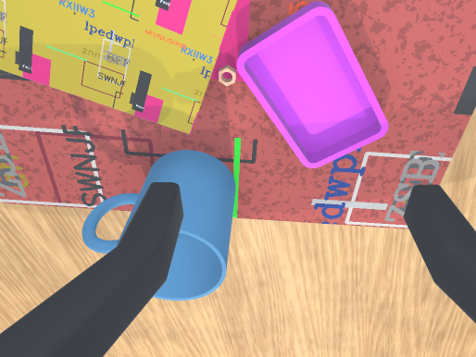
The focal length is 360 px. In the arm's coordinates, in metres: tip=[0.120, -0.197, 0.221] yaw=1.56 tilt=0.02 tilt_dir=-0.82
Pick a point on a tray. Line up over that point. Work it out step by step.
Tray: at (312, 86)
Spot straight below the gripper: (279, 30)
Gap right in the picture: about 0.028 m
Gap up in the picture: about -0.047 m
Picture right, in the arm's axes = (cos(yaw), sin(yaw)) = (cos(1.56), sin(1.56)) = (0.011, 1.000)
Picture up, in the arm's axes = (-sin(yaw), cos(yaw)) = (-1.000, 0.011)
Move = gap right * picture right + gap up * picture up = 0.028 * (0.011, 1.000) + (-0.047) * (-1.000, 0.011) = (0.047, 0.027) m
Target = tip + move = (0.120, -0.197) + (0.047, 0.027) = (0.167, -0.170) m
Length of the move = sqrt(0.047^2 + 0.027^2) = 0.054 m
Already lined up (within 0.02 m)? 0.054 >= 0.02, so no
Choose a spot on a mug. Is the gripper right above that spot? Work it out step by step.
Mug: at (200, 222)
Spot straight below the gripper: (279, 30)
Gap right in the picture: about -0.053 m
Gap up in the picture: about -0.117 m
Picture right, in the arm's axes = (cos(yaw), sin(yaw)) = (cos(1.56), sin(1.56)) = (0.011, 1.000)
Picture up, in the arm's axes = (-sin(yaw), cos(yaw)) = (-1.000, 0.011)
Move = gap right * picture right + gap up * picture up = -0.053 * (0.011, 1.000) + (-0.117) * (-1.000, 0.011) = (0.116, -0.054) m
Target = tip + move = (0.120, -0.197) + (0.116, -0.054) = (0.236, -0.251) m
Length of the move = sqrt(0.116^2 + (-0.054)^2) = 0.128 m
Lined up (within 0.02 m)? 0.128 >= 0.02, so no
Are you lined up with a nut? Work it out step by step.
Nut: at (223, 79)
Spot straight below the gripper: (279, 30)
Gap right in the picture: about -0.041 m
Gap up in the picture: about -0.041 m
Picture right, in the arm's axes = (cos(yaw), sin(yaw)) = (cos(1.56), sin(1.56)) = (0.011, 1.000)
Picture up, in the arm's axes = (-sin(yaw), cos(yaw)) = (-1.000, 0.011)
Move = gap right * picture right + gap up * picture up = -0.041 * (0.011, 1.000) + (-0.041) * (-1.000, 0.011) = (0.041, -0.041) m
Target = tip + move = (0.120, -0.197) + (0.041, -0.041) = (0.161, -0.238) m
Length of the move = sqrt(0.041^2 + (-0.041)^2) = 0.058 m
Lined up (within 0.02 m)? 0.058 >= 0.02, so no
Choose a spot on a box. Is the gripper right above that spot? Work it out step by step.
Box: at (108, 15)
Spot straight below the gripper: (279, 30)
Gap right in the picture: about -0.099 m
Gap up in the picture: about 0.015 m
Picture right, in the arm's axes = (cos(yaw), sin(yaw)) = (cos(1.56), sin(1.56)) = (0.011, 1.000)
Picture up, in the arm's axes = (-sin(yaw), cos(yaw)) = (-1.000, 0.011)
Move = gap right * picture right + gap up * picture up = -0.099 * (0.011, 1.000) + 0.015 * (-1.000, 0.011) = (-0.016, -0.099) m
Target = tip + move = (0.120, -0.197) + (-0.016, -0.099) = (0.104, -0.296) m
Length of the move = sqrt((-0.016)^2 + (-0.099)^2) = 0.100 m
Lined up (within 0.02 m)? 0.100 >= 0.02, so no
